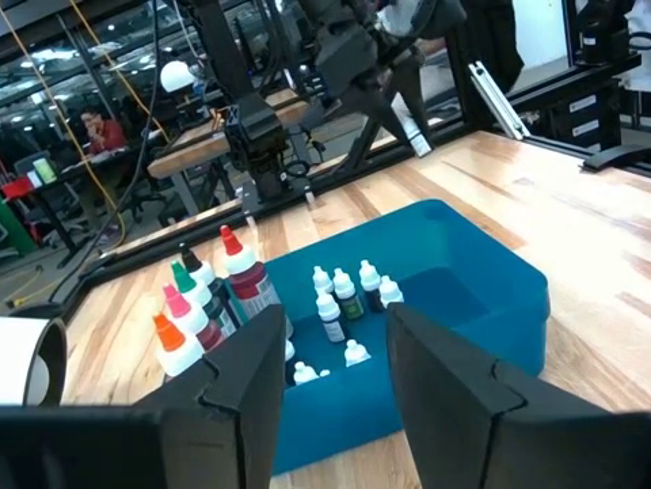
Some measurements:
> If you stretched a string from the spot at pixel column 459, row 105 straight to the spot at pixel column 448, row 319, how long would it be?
54.9 centimetres
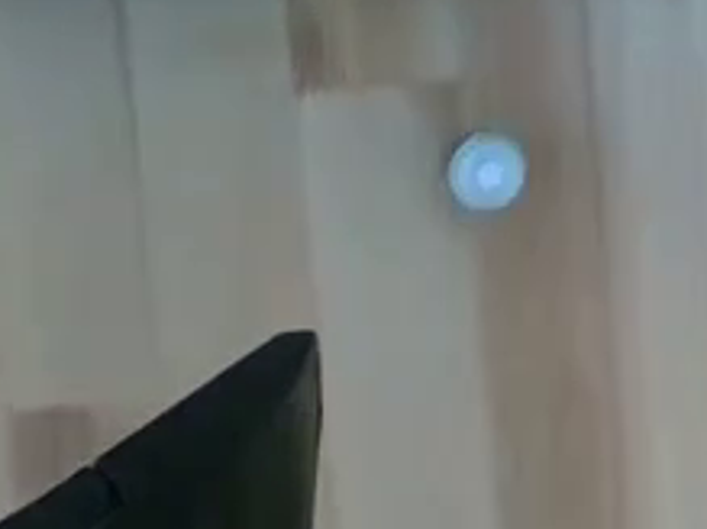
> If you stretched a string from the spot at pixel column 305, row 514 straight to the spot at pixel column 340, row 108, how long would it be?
19.3 centimetres
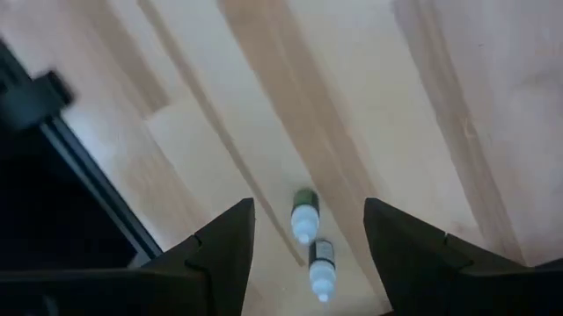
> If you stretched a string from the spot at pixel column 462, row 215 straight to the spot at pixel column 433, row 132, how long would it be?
7.1 centimetres
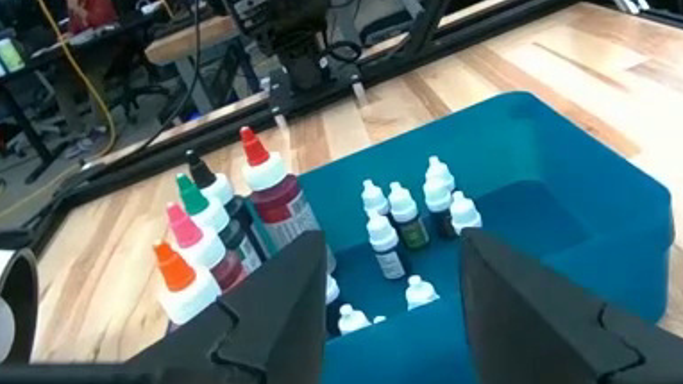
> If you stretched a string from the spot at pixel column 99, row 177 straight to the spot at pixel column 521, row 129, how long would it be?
57.6 centimetres
